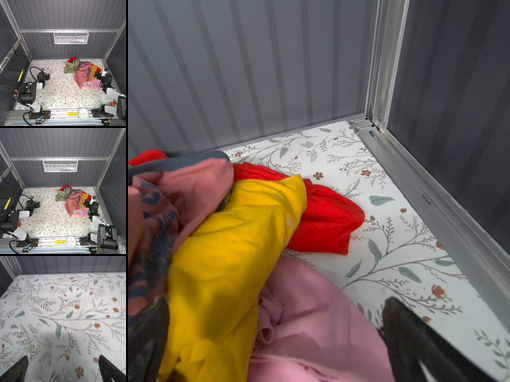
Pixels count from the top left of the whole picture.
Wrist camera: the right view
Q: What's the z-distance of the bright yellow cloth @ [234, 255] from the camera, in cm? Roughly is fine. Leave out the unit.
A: 15
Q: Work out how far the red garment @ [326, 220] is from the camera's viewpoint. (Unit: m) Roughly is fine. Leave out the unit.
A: 0.27
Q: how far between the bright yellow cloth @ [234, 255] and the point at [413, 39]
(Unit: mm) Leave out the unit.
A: 418
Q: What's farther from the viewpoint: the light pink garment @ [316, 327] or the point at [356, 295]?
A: point at [356, 295]
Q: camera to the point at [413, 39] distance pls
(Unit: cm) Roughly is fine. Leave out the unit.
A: 38
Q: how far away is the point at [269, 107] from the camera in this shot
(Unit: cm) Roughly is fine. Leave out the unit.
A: 44
